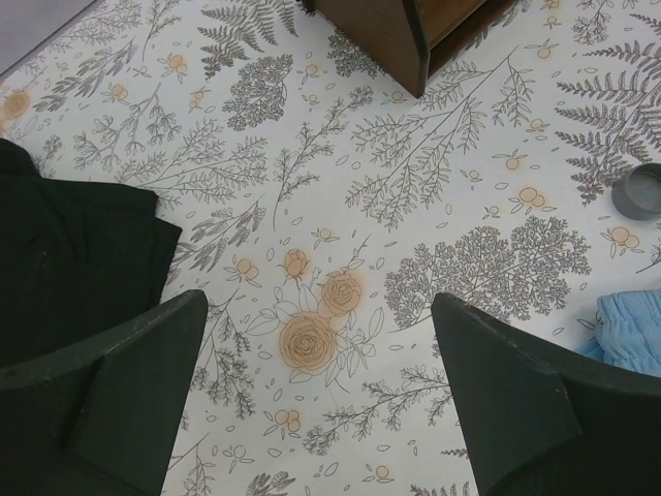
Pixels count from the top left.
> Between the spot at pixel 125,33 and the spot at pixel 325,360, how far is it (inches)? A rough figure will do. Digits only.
13
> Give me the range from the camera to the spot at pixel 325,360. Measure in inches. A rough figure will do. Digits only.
11
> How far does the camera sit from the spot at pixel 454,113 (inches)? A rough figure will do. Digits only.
11
